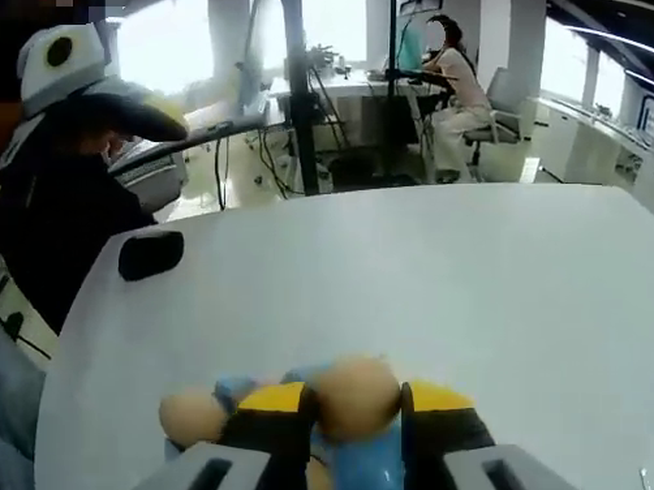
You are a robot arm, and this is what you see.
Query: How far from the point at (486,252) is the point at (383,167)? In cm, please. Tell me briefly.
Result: Best guess: 166.5 cm.
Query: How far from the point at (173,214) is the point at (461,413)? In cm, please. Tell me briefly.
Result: Best guess: 215.2 cm.
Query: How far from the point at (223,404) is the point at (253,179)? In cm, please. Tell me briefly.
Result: Best guess: 214.5 cm.
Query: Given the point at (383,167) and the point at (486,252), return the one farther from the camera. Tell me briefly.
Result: It's the point at (383,167).
